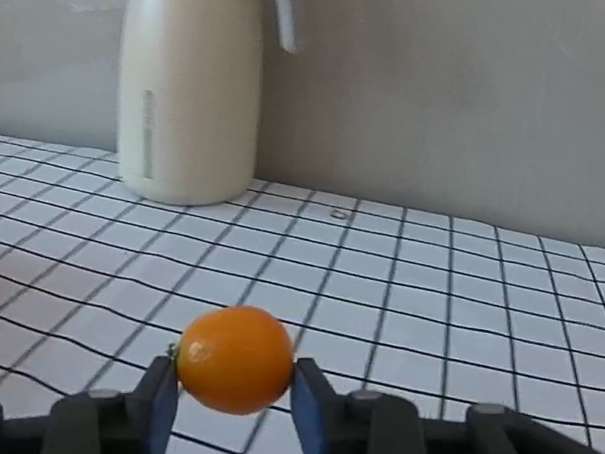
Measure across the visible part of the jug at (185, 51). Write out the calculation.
Physical span ≈ 12.8 cm
Endpoints: (122, 43), (261, 62)
Span in pixels = √((261 - 122)² + (62 - 43)²) = 140 px
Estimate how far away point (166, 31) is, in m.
0.462
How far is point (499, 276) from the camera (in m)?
0.443
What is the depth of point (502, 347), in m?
0.357
